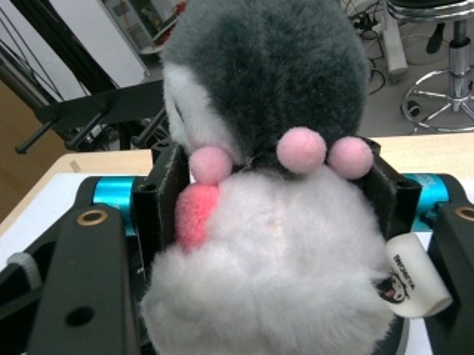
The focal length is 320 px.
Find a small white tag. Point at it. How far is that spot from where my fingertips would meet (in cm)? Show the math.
Where the fingertips would meet: pixel (262, 195), depth ≈ 11.2 cm
Small white tag: pixel (414, 293), depth ≈ 7.0 cm
Forward = object depth - fingertip depth = 7.0 - 11.2 = -4.2 cm
Right of the fingertips ≈ 3.0 cm
Down from the fingertips ≈ 1.9 cm
Distance = √(forward² + right² + down²) = √((-4.2)² + 3.0² + 1.9²) = 5.5 cm
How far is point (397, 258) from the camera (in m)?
0.08
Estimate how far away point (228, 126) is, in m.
0.09
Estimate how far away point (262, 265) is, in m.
0.08
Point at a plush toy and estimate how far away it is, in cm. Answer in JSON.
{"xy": [270, 269], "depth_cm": 7.5}
